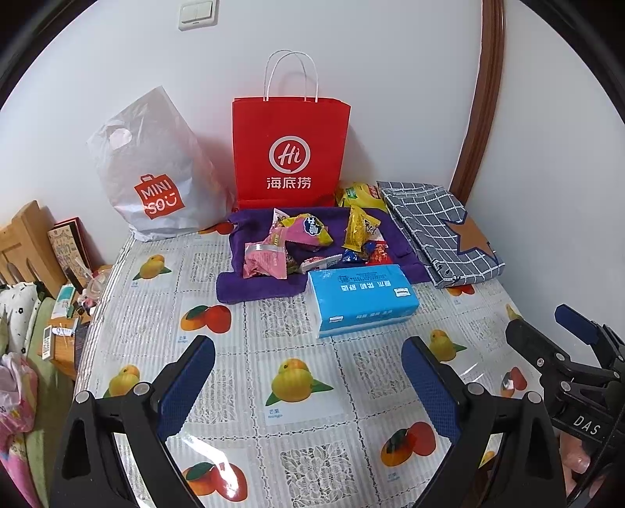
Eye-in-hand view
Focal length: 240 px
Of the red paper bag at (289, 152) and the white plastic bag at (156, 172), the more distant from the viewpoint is the red paper bag.
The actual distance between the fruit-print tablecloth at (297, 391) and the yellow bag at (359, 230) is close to 294 mm.
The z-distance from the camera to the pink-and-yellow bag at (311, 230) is 425 mm.
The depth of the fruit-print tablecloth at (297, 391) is 277 mm.
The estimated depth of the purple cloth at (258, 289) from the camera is 364 mm.
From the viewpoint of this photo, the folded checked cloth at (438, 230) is 534 mm away.
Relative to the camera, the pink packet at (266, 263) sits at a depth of 331 mm.
